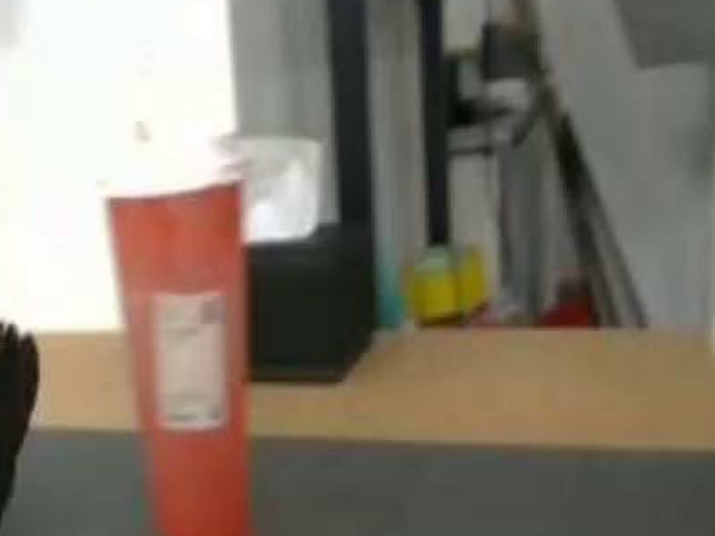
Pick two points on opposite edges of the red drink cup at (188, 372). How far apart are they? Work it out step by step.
True size: about 6.3 cm
Endpoints: (134, 380), (245, 365)
Apparent size = sqrt((245 - 134)^2 + (380 - 365)^2) = 112 px
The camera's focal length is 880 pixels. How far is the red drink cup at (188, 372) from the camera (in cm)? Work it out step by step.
Distance = focal length * true size / apparent size = 880 * 6.3 / 112 = 49.5 cm
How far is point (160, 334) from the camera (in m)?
0.487
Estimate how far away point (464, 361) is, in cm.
81.5
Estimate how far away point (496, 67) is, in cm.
253.1
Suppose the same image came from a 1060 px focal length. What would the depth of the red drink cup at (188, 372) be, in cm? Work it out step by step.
Distance = focal length * true size / apparent size = 1060 * 6.3 / 112 = 59.6 cm
